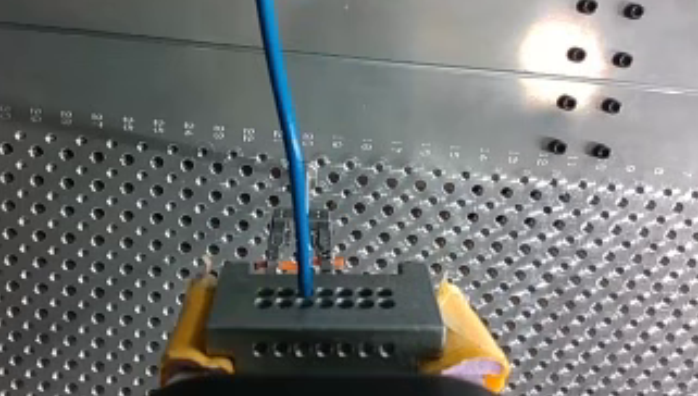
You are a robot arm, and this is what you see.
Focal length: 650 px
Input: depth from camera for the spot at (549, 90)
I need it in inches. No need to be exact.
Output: 17
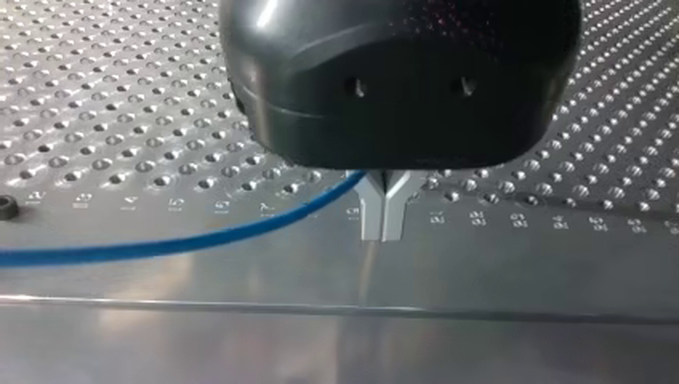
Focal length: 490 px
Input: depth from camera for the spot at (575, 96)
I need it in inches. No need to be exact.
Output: 13
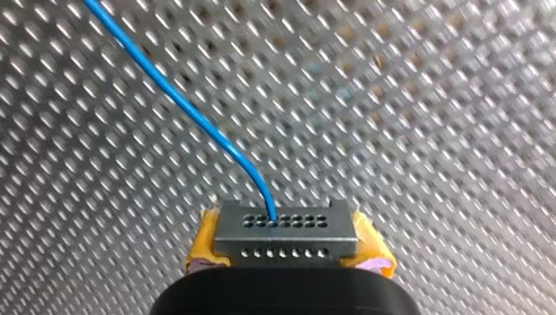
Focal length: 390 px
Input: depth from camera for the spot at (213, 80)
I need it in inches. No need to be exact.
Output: 10
